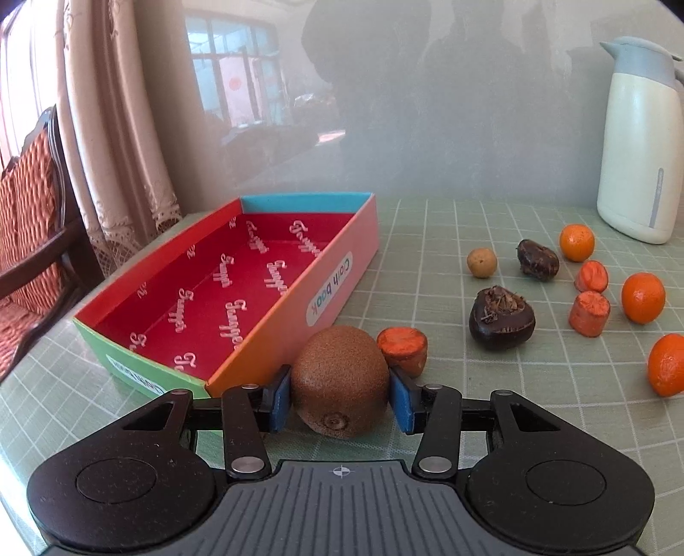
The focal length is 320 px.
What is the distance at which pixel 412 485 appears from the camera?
54mm

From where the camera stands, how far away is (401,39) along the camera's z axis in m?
0.34

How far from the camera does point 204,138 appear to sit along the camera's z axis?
0.52 metres

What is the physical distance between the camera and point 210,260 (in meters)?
0.33

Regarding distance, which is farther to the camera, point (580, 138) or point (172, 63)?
point (172, 63)

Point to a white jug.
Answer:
(637,141)

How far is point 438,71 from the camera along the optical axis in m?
0.36

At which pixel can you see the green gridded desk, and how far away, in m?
(488, 374), 0.180 m

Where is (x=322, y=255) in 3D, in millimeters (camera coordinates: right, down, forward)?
(-13, -26, 203)

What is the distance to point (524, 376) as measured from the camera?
17.3 cm

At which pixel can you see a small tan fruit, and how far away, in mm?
(482,263), 250 mm

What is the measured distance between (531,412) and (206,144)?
63.3 centimetres

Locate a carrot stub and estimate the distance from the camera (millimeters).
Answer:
(403, 345), 176 millimeters

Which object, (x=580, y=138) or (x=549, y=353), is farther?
(x=580, y=138)

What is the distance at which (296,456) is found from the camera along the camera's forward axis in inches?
6.04

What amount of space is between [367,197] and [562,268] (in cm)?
20.5

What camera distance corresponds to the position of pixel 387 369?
5.52 inches

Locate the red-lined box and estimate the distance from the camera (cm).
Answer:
(342, 239), 22.9 cm

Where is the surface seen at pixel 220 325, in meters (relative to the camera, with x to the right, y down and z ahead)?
(-0.102, 0.025, 0.254)

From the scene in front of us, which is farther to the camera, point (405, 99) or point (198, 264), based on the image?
point (405, 99)

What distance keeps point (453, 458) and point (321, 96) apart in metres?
0.51

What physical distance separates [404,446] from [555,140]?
46.8cm
